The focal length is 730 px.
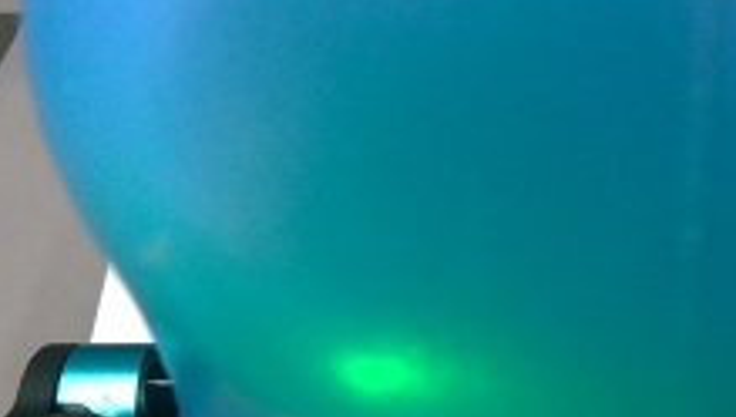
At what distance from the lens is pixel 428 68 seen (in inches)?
1.75

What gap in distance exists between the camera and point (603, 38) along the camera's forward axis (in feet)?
0.144

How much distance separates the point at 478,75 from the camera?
1.74 inches

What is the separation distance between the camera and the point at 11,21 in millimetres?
1904

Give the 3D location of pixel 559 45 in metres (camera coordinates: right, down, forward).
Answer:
(0.011, -0.009, 0.044)

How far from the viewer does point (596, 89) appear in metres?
0.044

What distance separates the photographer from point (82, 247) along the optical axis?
132.9 centimetres

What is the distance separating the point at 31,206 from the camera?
4.624 ft

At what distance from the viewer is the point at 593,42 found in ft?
0.144

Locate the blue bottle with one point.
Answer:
[546, 196]
